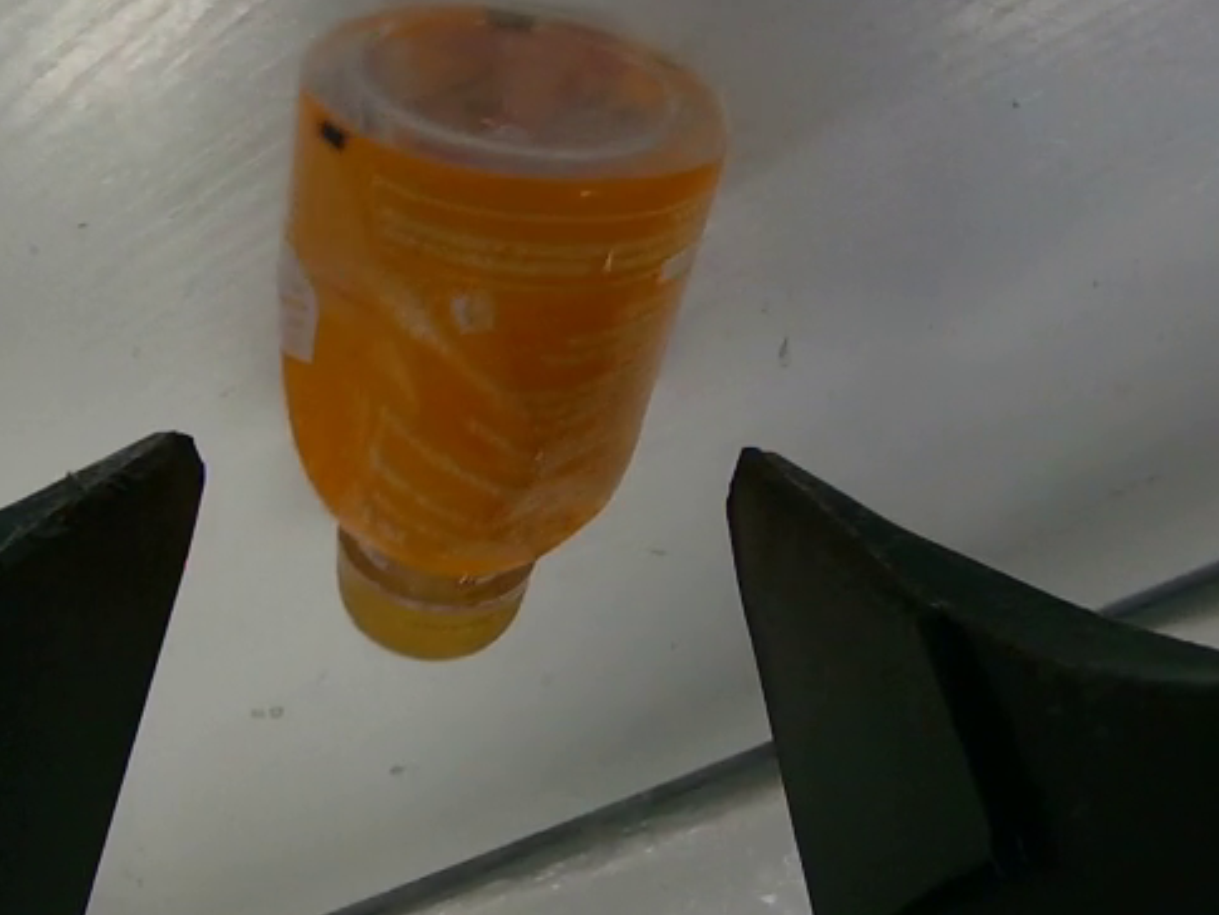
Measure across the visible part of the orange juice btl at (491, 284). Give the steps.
Physical span ≈ 11.6 cm
Edge pixels: (447, 656), (524, 12)
Apparent span = √((524 - 447)² + (656 - 12)²) = 649 px
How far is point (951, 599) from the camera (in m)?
0.086
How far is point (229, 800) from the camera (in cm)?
27.7
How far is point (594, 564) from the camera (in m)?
0.230
